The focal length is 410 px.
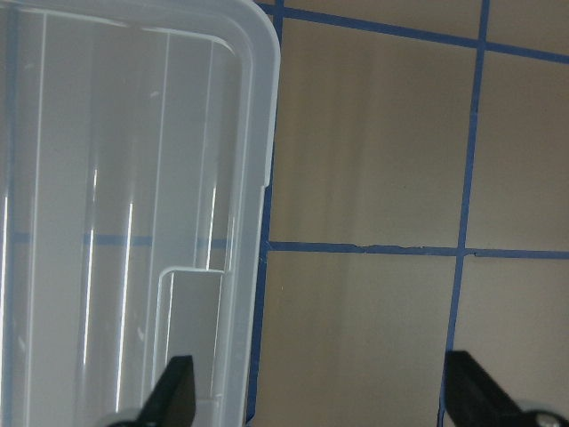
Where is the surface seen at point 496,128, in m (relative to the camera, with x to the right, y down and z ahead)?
(0.245, -0.099, 0.481)

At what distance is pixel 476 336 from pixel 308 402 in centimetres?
22.3

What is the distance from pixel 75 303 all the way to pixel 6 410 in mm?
126

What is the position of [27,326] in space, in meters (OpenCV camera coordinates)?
(-0.250, 0.109, 0.397)

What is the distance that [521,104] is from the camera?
0.48m

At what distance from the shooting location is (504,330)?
0.52 metres

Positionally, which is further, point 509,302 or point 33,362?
point 509,302

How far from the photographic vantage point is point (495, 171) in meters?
0.49

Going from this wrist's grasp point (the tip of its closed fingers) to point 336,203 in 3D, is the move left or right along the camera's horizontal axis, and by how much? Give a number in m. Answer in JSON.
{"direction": "right", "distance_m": 0.043}

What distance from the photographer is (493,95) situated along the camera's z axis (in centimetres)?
47.5

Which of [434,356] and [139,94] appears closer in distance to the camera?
[139,94]

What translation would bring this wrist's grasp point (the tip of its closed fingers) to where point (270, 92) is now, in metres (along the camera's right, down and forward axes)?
(-0.020, -0.125, 0.070)

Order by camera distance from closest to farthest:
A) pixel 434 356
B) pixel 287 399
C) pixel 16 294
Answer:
pixel 16 294 < pixel 287 399 < pixel 434 356

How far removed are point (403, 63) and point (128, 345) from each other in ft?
1.35

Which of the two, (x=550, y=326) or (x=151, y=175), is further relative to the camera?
(x=550, y=326)

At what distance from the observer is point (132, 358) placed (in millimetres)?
423

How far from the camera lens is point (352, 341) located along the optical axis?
475 mm

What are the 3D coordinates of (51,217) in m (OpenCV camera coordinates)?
(-0.222, 0.004, 0.390)

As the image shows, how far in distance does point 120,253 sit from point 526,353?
0.51 m

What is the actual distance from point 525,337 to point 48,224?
0.57m

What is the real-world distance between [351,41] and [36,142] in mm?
323

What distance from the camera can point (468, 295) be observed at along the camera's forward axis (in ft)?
1.65

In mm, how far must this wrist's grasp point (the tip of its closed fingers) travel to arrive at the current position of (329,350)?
327

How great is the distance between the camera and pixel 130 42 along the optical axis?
38.4 centimetres

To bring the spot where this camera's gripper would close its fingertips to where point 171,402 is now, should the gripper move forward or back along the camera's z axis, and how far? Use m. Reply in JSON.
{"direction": "back", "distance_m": 0.043}

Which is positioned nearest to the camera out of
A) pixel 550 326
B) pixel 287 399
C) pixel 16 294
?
pixel 16 294

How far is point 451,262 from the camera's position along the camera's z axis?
491mm
